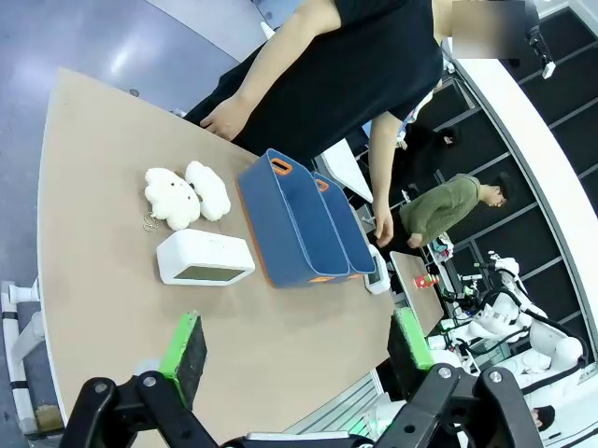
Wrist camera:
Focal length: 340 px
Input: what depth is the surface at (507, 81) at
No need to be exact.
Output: about 390 centimetres
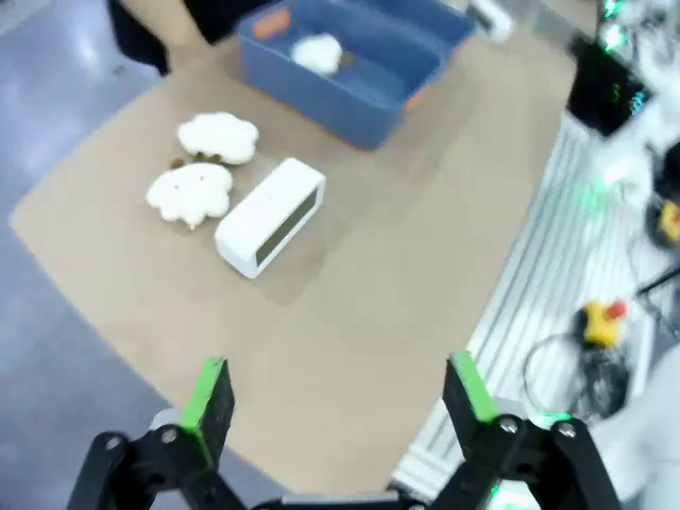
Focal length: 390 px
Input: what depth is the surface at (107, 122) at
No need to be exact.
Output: about 48 centimetres
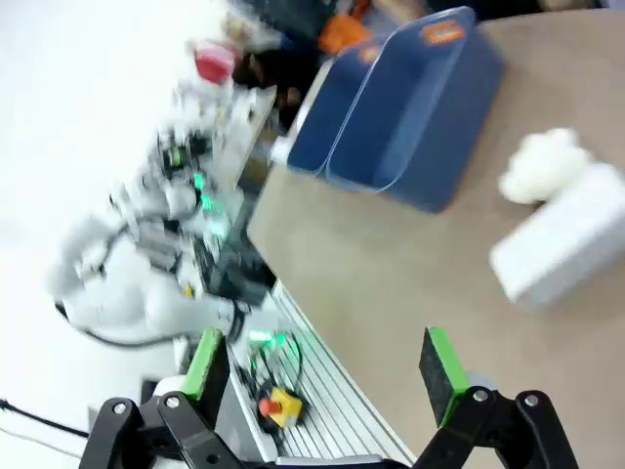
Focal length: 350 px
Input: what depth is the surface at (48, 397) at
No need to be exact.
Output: about 231 centimetres
